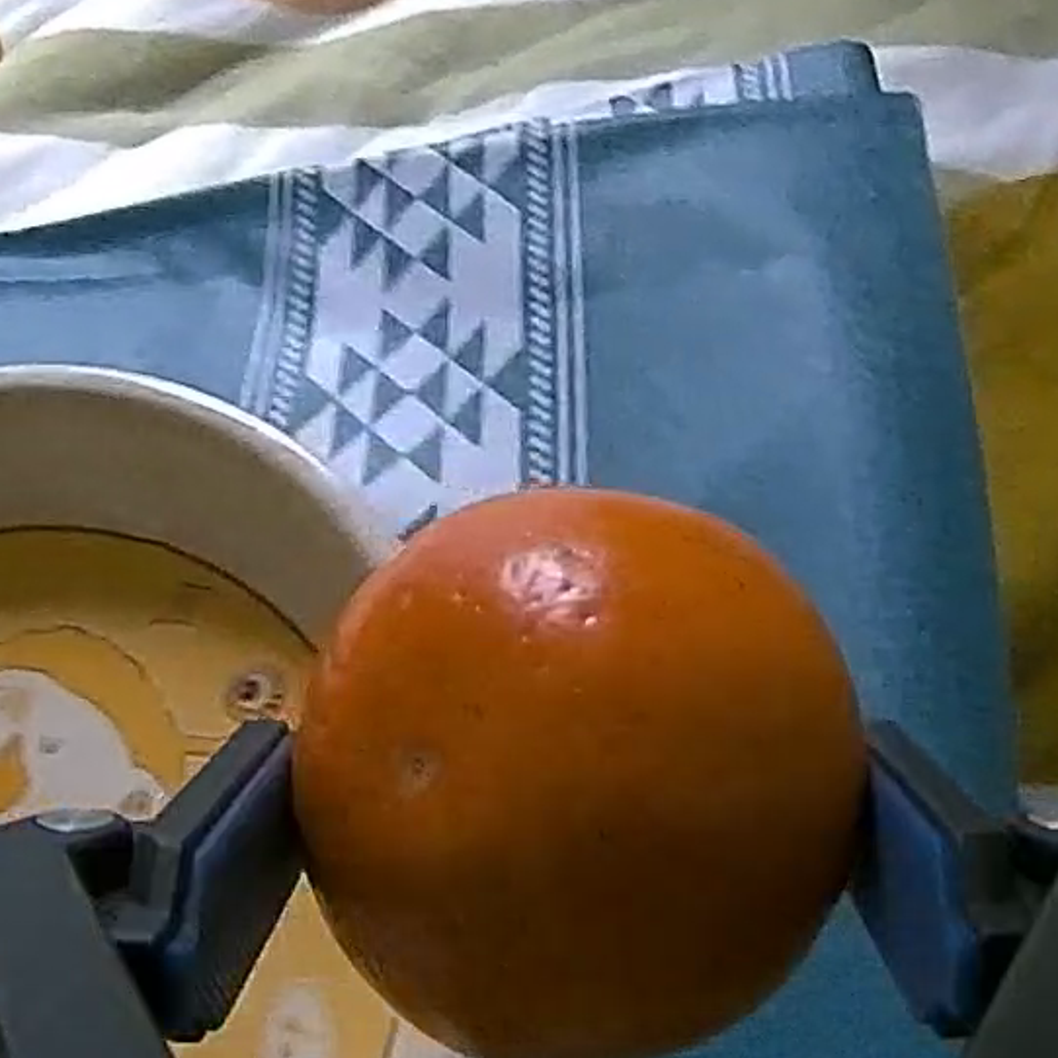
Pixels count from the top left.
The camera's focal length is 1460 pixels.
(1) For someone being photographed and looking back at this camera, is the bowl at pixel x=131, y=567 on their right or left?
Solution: right
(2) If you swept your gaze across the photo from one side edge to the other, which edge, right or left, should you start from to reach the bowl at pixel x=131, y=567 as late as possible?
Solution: right
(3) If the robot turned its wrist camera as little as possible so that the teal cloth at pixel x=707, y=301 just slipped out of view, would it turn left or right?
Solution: left
